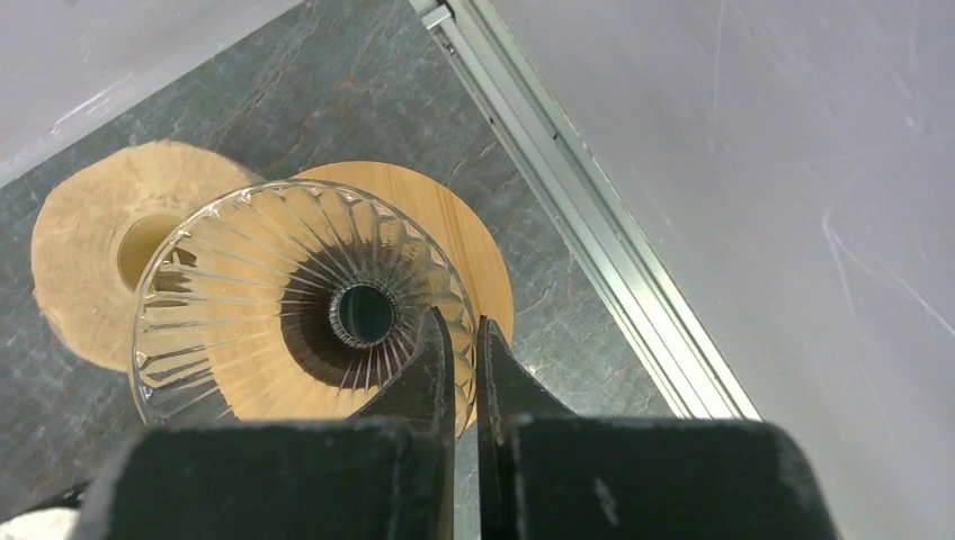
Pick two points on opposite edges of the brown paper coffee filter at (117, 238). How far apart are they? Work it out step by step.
True size ≈ 10.5 cm
Opposite edges: (54, 330), (183, 144)
Size in the image = √((183 - 54)² + (330 - 144)²) = 226 px
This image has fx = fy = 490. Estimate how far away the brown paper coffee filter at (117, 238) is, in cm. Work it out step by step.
Distance = focal length × true size / size in the image = 490 × 10.5 / 226 = 22.8 cm
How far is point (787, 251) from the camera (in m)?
0.224
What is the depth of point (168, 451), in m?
0.033
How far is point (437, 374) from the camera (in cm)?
9.8
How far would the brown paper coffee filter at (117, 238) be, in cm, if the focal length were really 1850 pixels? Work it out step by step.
Distance = focal length × true size / size in the image = 1850 × 10.5 / 226 = 86.0 cm
